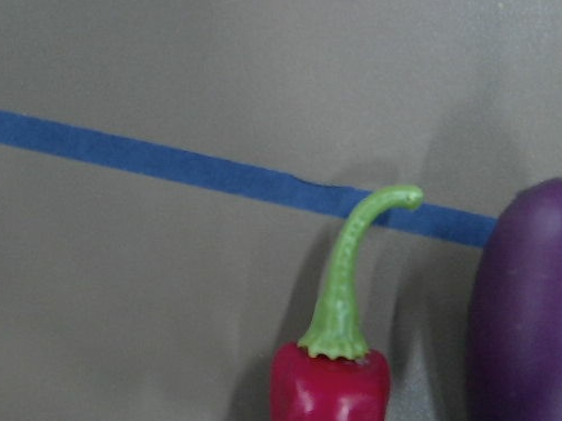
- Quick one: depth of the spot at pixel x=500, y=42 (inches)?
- Depth: 6.0 in.
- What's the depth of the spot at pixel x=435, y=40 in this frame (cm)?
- The camera is 15.4 cm from the spot at pixel x=435, y=40.
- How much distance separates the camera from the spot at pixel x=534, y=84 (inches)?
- Depth: 6.1 in.
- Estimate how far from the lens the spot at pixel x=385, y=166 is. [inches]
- The depth is 6.2 in.
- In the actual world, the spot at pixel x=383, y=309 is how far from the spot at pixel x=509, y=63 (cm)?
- Straight line: 8.4 cm.
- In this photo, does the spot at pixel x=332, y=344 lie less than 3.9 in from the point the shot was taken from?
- no
